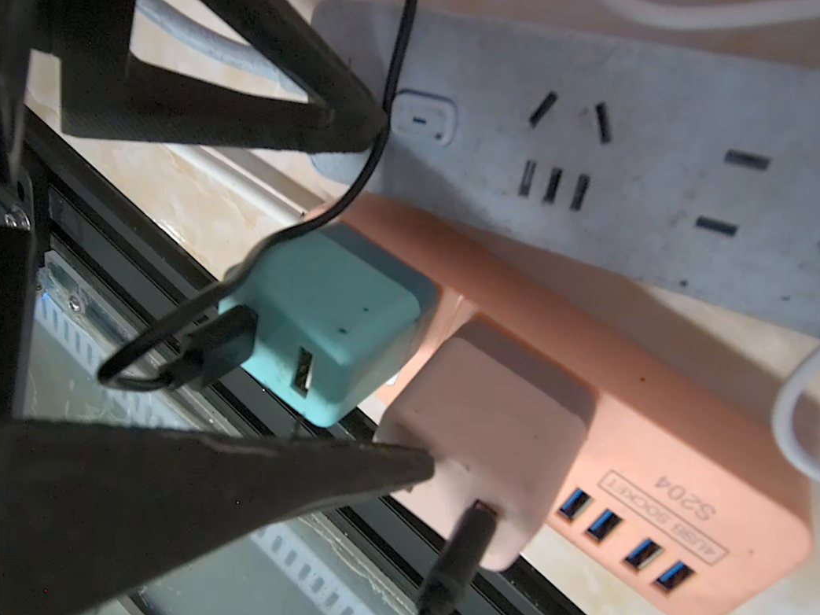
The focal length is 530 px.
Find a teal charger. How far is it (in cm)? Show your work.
Location: (343, 305)
Opposite edges: (269, 388), (380, 248)
Span in the image = √((380 − 269)² + (388 − 248)²) = 179 px
Physical span ≈ 4.7 cm
Distance = focal length × physical span / span in the image = 530 × 4.7 / 179 = 13.9 cm
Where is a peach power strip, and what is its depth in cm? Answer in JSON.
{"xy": [685, 498], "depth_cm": 13.9}
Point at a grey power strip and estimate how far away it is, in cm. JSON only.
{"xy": [763, 187], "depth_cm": 10.6}
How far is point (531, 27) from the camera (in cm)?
11.6
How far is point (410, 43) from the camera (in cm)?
13.1
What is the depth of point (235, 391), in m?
0.28
